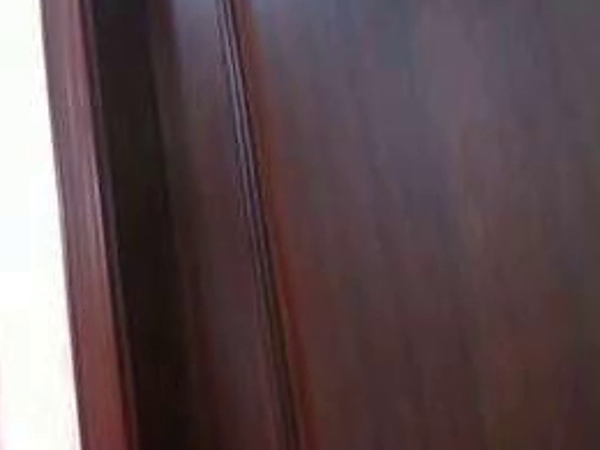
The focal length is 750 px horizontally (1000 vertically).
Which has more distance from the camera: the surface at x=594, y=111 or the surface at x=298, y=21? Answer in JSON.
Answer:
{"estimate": "surface at x=298, y=21"}
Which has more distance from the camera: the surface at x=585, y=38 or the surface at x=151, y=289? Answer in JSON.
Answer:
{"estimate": "surface at x=151, y=289"}
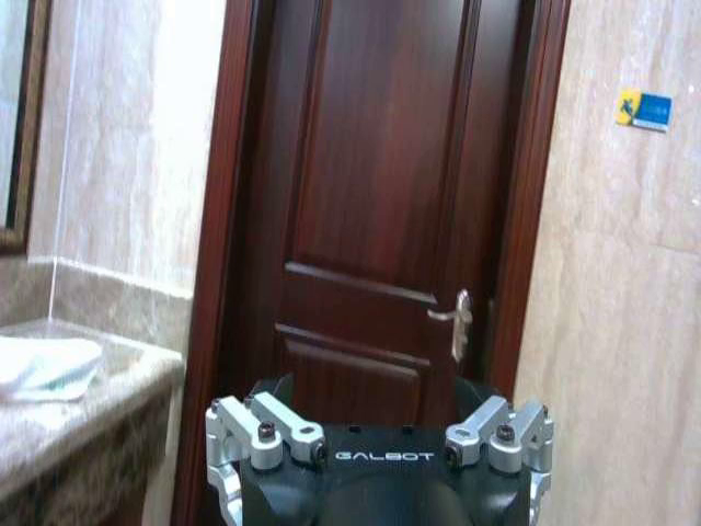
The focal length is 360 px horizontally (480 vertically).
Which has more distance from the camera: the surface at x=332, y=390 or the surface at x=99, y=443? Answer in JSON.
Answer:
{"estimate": "surface at x=332, y=390"}
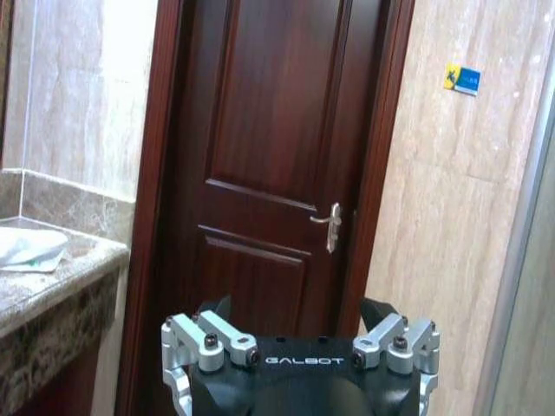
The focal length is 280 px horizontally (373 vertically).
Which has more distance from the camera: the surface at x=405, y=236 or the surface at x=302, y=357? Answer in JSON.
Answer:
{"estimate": "surface at x=405, y=236"}
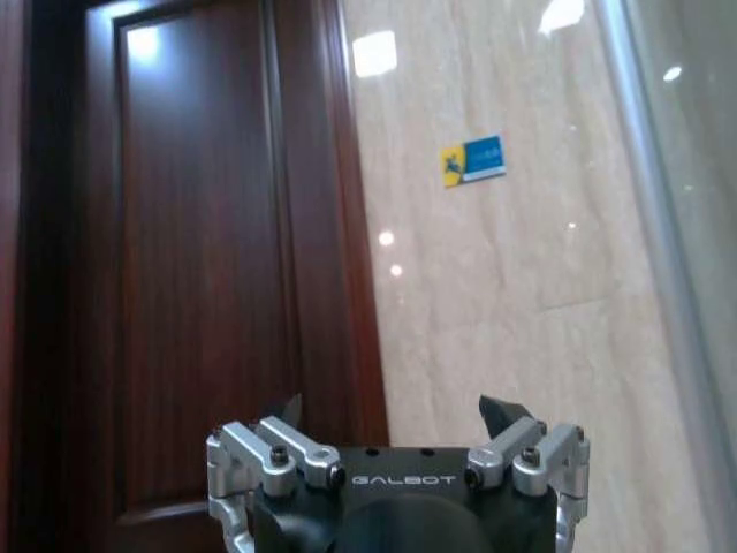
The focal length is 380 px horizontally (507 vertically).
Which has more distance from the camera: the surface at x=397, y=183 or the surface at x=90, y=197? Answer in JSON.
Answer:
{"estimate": "surface at x=90, y=197"}
